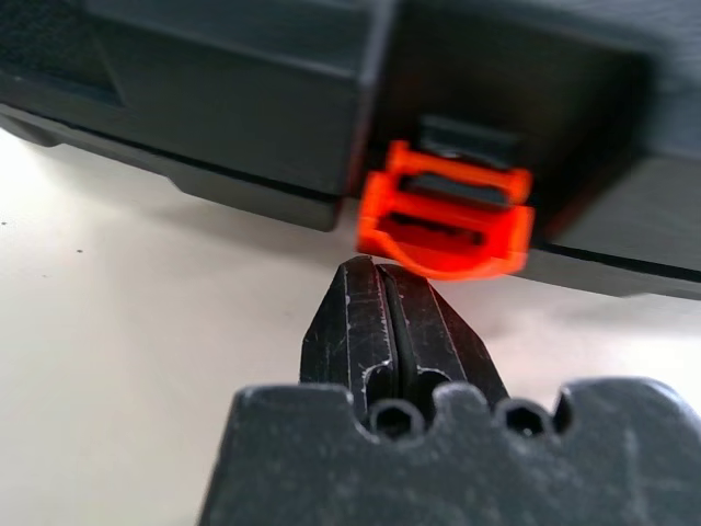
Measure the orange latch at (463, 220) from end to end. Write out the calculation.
True size ≈ 2.8 cm
Edge pixels: (362, 197), (529, 236)
Size in pixels = √((529 − 362)² + (236 − 197)²) = 171 px
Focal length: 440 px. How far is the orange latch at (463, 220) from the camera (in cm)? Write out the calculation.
Depth = focal length × true size / size in pixels = 440 × 2.8 / 171 = 7.2 cm
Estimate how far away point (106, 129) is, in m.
0.077
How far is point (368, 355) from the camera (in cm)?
6.3
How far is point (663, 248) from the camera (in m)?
0.070
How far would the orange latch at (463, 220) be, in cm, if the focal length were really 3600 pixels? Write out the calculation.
Depth = focal length × true size / size in pixels = 3600 × 2.8 / 171 = 58.9 cm
